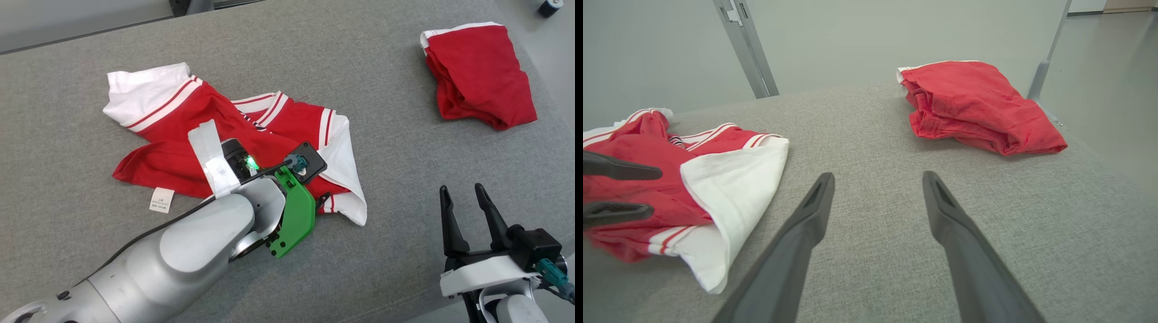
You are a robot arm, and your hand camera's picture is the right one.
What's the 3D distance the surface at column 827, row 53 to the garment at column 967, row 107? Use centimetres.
54.6

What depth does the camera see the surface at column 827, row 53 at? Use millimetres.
642

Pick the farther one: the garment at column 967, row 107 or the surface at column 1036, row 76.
surface at column 1036, row 76

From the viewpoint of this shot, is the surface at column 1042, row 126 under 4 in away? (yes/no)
No.

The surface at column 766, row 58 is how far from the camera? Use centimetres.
61.5

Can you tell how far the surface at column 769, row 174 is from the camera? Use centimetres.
21.3

